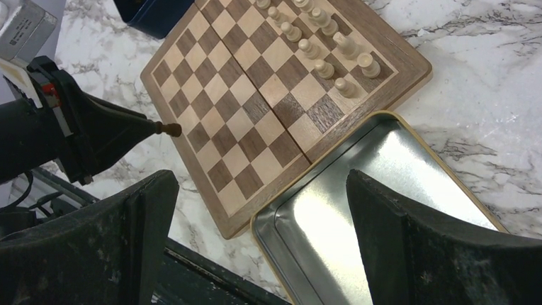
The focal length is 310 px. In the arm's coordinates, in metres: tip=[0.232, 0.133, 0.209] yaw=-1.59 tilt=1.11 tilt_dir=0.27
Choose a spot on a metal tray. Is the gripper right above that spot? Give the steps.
Metal tray: at (303, 230)
Spot straight below the gripper: (361, 181)
Offset right in the picture ≈ -0.067 m
Offset up in the picture ≈ -0.053 m
Picture right, in the arm's axes = (cos(yaw), sin(yaw)) = (cos(-1.59), sin(-1.59)) = (-0.019, -1.000)
Picture up, in the arm's axes = (-sin(yaw), cos(yaw)) = (1.000, -0.019)
Move = offset right × picture right + offset up × picture up = -0.067 × (-0.019, -1.000) + (-0.053) × (1.000, -0.019) = (-0.052, 0.068) m
New position = tip + move = (0.232, 0.133) + (-0.052, 0.068) = (0.180, 0.201) m
Distance to move = √((-0.052)² + 0.068²) = 0.086 m
Lined up (within 0.02 m)? 0.086 ≥ 0.02, so no
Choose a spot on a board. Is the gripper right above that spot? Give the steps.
Board: at (263, 115)
Spot straight below the gripper: (361, 181)
Offset right in the picture ≈ -0.099 m
Offset up in the picture ≈ 0.076 m
Picture right, in the arm's axes = (cos(yaw), sin(yaw)) = (cos(-1.59), sin(-1.59)) = (-0.019, -1.000)
Picture up, in the arm's axes = (-sin(yaw), cos(yaw)) = (1.000, -0.019)
Move = offset right × picture right + offset up × picture up = -0.099 × (-0.019, -1.000) + 0.076 × (1.000, -0.019) = (0.078, 0.098) m
New position = tip + move = (0.232, 0.133) + (0.078, 0.098) = (0.310, 0.231) m
Distance to move = √(0.078² + 0.098²) = 0.125 m
Lined up (within 0.02 m)? 0.125 ≥ 0.02, so no
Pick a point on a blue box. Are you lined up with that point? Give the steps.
Blue box: at (153, 15)
Spot straight below the gripper: (361, 181)
Offset right in the picture ≈ -0.274 m
Offset up in the picture ≈ 0.243 m
Picture right, in the arm's axes = (cos(yaw), sin(yaw)) = (cos(-1.59), sin(-1.59)) = (-0.019, -1.000)
Picture up, in the arm's axes = (-sin(yaw), cos(yaw)) = (1.000, -0.019)
Move = offset right × picture right + offset up × picture up = -0.274 × (-0.019, -1.000) + 0.243 × (1.000, -0.019) = (0.248, 0.269) m
New position = tip + move = (0.232, 0.133) + (0.248, 0.269) = (0.480, 0.402) m
Distance to move = √(0.248² + 0.269²) = 0.366 m
Lined up (within 0.02 m)? 0.366 ≥ 0.02, so no
